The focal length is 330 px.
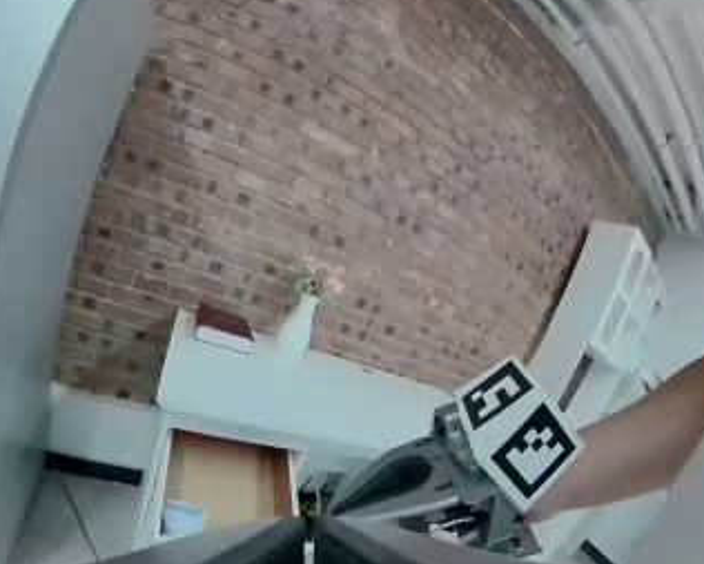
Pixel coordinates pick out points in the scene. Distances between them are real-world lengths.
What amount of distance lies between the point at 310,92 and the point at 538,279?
156.9 centimetres

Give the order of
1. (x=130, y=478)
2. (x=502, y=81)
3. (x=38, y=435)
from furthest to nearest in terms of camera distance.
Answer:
(x=502, y=81), (x=130, y=478), (x=38, y=435)

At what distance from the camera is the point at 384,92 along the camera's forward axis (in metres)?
1.310

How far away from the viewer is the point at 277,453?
2.608 ft

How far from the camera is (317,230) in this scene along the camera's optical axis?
1.308 m

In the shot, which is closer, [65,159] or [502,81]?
[65,159]

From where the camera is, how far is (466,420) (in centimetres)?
24.2

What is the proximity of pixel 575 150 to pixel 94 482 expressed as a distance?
3020mm

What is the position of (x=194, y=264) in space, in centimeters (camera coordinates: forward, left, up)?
(113.4, 55.4, 7.8)

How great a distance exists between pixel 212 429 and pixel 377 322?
3.211 feet

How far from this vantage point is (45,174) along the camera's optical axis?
53.5 cm

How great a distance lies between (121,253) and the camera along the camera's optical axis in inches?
40.10

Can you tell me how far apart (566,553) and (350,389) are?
8.384 ft

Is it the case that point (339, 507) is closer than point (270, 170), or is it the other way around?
point (339, 507)

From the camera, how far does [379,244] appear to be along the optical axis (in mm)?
1433

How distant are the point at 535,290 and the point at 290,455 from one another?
1.751 metres

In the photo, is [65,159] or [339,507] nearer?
[339,507]

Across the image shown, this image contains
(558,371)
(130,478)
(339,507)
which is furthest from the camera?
(558,371)

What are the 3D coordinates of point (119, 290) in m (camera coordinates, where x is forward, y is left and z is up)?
(1.033, 0.814, -0.001)

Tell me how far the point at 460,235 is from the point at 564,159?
35.35 inches

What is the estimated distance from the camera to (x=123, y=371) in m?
1.078

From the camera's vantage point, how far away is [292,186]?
123.5 cm

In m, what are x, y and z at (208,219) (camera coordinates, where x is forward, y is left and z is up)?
(1.130, 0.495, 0.232)
